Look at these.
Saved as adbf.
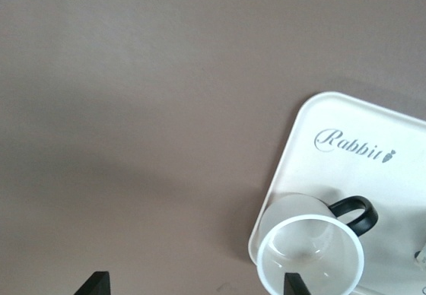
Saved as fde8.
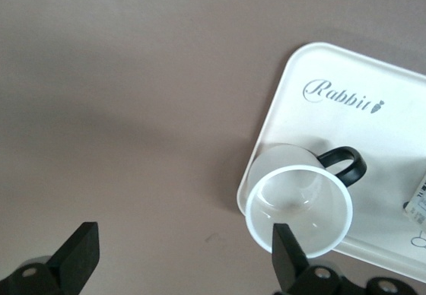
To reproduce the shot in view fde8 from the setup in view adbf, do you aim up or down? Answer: down
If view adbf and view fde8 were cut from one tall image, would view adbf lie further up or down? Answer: up
